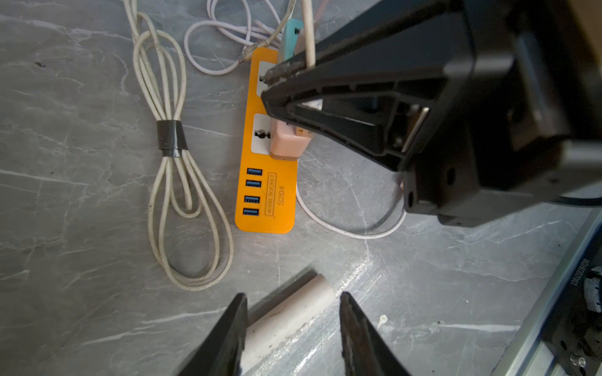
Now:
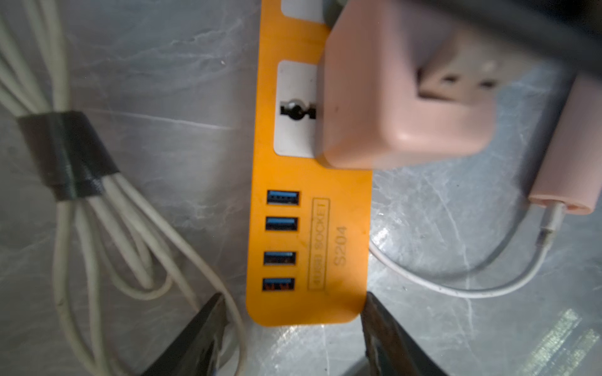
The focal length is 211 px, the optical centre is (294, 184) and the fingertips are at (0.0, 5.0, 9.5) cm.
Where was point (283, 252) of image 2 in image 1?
[254, 196]
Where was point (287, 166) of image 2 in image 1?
[256, 157]
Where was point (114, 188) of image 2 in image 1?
[185, 156]
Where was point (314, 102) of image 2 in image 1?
[269, 131]
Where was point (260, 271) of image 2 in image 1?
[242, 204]
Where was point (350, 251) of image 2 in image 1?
[286, 198]
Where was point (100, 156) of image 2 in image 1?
[183, 140]
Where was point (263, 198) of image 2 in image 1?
[245, 171]
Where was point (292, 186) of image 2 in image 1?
[259, 167]
